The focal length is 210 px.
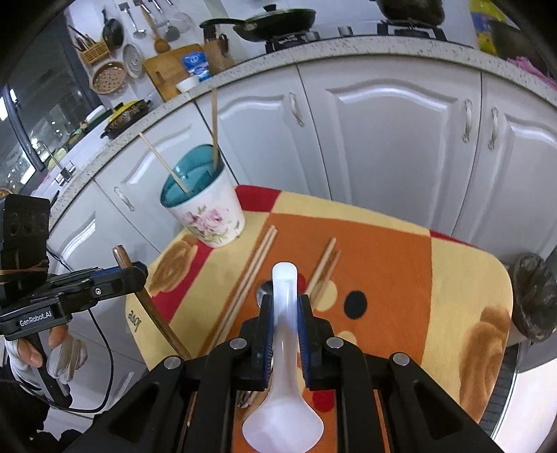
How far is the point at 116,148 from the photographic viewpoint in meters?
0.45

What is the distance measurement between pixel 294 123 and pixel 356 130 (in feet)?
0.60

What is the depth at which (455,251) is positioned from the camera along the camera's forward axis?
0.21 metres

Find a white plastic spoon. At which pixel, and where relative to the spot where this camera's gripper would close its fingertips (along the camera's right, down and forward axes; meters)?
(284,348), offset (0.001, 0.018, -0.021)

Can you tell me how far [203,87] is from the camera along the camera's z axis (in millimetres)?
536

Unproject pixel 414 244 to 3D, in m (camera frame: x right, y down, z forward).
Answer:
(0.178, -0.005, 0.245)

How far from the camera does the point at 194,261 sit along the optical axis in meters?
0.36

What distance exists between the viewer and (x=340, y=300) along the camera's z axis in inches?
9.31

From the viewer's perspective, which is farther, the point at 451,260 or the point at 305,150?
the point at 305,150

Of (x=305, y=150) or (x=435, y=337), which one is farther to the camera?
(x=305, y=150)

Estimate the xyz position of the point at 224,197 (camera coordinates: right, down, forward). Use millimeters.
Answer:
(-83, -75, 304)

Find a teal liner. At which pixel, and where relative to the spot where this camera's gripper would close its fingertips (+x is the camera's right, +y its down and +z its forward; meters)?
(200, 169), offset (-0.144, -0.177, 0.218)

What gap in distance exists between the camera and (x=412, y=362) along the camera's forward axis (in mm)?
61

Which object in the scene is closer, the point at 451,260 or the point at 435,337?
the point at 435,337

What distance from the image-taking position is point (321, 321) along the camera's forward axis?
0.10 metres

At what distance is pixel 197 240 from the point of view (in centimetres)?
39.5

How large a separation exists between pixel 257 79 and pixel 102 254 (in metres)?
0.71

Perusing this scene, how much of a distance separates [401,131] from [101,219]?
34.50 inches

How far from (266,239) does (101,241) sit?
579 mm
